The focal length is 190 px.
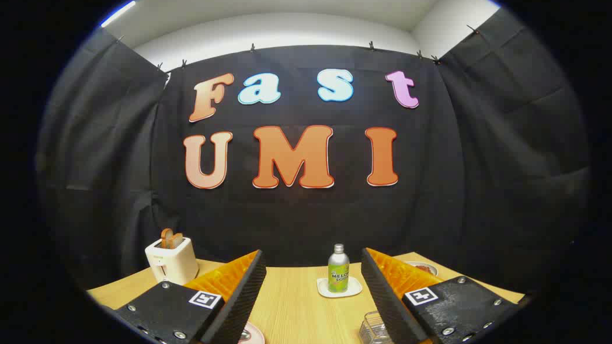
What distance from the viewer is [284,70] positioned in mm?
923

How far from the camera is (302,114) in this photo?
883 millimetres

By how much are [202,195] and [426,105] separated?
1.342 m

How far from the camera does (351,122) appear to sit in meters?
0.874

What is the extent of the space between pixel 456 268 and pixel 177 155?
1.725 m

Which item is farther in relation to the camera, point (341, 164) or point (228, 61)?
point (228, 61)

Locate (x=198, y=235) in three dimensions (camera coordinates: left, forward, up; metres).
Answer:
(0.554, 0.824, -0.372)

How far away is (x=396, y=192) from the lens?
0.829 meters

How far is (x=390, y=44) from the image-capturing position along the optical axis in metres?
1.046

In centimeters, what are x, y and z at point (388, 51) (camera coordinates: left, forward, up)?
(-54.9, 95.8, 94.7)

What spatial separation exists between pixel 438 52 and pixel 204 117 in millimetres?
1742

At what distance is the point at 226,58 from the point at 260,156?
32.40 inches

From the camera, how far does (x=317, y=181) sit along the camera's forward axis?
0.835 metres

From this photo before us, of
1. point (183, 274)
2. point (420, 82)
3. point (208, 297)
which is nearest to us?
point (208, 297)

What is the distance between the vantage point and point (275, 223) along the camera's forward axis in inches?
32.13

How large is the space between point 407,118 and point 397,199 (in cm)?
49.1

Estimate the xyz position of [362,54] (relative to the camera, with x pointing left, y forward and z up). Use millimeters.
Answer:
(-349, 949, 856)

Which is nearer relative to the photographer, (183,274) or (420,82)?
(183,274)

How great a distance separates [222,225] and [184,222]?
0.248 meters

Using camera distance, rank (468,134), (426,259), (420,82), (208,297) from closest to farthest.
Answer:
(208,297) → (426,259) → (468,134) → (420,82)

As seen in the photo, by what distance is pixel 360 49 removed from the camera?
955mm

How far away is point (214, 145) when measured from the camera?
87.3 cm

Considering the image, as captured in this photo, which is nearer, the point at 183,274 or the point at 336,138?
the point at 183,274
